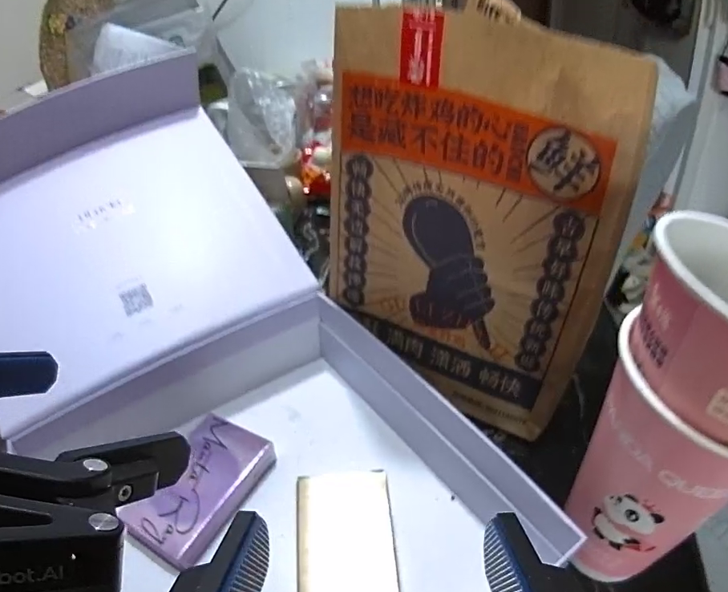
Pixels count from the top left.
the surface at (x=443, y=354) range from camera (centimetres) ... 29
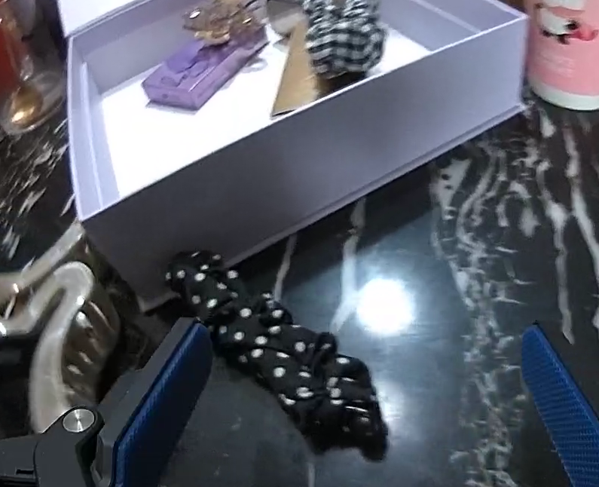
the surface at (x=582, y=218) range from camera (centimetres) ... 18
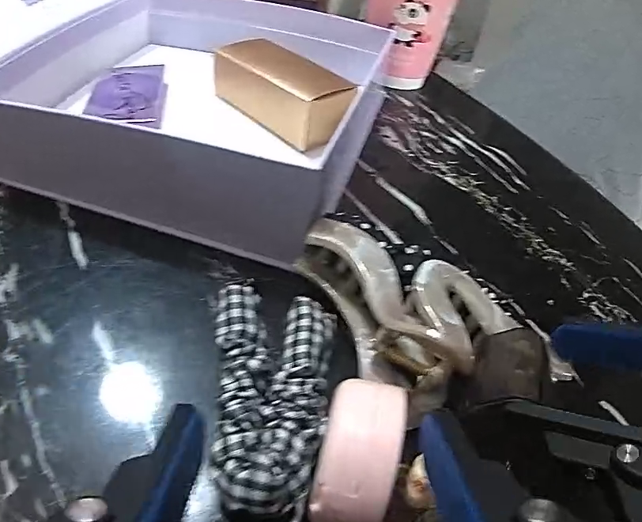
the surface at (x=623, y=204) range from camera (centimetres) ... 71
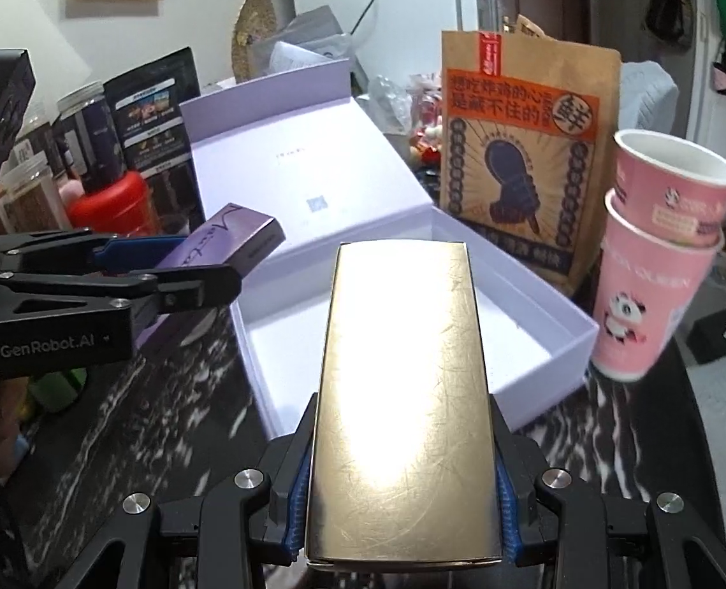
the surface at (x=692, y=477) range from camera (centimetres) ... 17
